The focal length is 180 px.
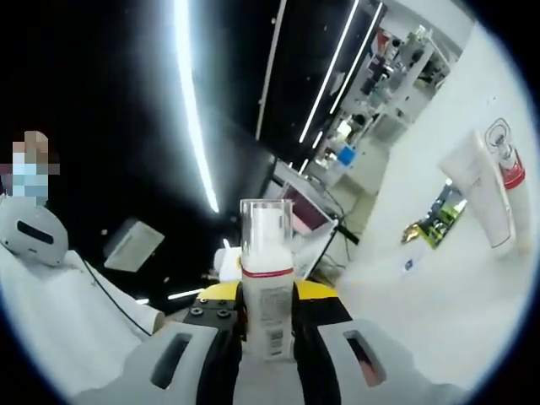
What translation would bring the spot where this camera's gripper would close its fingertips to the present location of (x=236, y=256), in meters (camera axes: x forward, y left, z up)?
(0.108, 0.053, -0.018)

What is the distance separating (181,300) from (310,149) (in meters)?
6.186

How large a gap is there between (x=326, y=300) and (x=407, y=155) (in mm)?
881

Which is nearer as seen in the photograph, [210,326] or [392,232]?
[210,326]

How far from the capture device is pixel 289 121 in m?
4.439

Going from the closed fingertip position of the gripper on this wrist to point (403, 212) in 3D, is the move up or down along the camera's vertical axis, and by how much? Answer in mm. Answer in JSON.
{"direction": "up", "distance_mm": 29}

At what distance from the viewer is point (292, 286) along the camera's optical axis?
0.317 ft

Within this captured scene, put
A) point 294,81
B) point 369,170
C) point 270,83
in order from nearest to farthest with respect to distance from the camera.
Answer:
point 369,170 < point 270,83 < point 294,81

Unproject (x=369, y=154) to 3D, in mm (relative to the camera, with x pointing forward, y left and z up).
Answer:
(2251, -1518, 720)

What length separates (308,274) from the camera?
546mm

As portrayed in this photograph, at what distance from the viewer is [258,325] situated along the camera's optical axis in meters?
0.091

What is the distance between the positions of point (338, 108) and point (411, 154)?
18.640ft

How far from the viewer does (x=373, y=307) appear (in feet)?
0.978

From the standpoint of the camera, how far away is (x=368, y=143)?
217.3 cm

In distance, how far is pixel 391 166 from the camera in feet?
2.531

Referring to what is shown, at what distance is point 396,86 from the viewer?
2.450m

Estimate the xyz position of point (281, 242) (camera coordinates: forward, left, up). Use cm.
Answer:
(9.9, -0.8, -2.2)

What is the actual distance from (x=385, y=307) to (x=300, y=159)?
6.103m

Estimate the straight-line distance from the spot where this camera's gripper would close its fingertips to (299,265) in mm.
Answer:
633

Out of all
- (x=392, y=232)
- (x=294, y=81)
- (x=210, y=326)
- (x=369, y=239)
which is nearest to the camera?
(x=210, y=326)

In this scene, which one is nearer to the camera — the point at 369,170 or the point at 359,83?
the point at 369,170

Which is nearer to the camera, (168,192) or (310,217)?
(310,217)

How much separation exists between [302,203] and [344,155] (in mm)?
2616

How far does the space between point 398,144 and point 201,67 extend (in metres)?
2.426

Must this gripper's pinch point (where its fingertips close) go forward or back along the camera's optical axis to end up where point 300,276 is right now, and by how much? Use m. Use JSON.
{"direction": "forward", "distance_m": 0.467}

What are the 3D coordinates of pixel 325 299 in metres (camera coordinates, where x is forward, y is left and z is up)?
(0.081, -0.031, -0.050)

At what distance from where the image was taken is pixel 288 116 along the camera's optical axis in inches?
165.09
